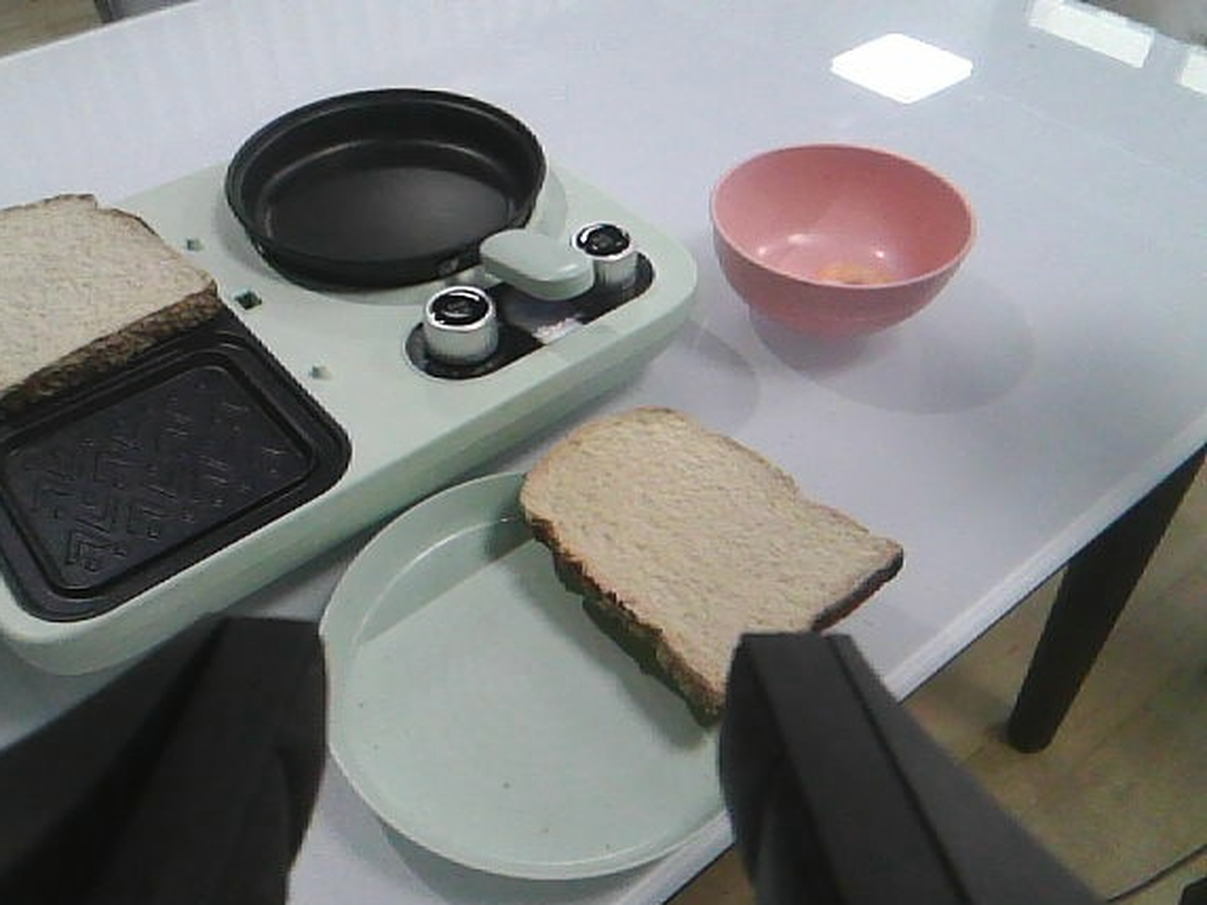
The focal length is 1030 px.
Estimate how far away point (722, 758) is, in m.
0.115
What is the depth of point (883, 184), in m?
0.583
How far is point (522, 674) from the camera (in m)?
0.420
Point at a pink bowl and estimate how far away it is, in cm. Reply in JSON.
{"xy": [838, 237], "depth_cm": 59.8}
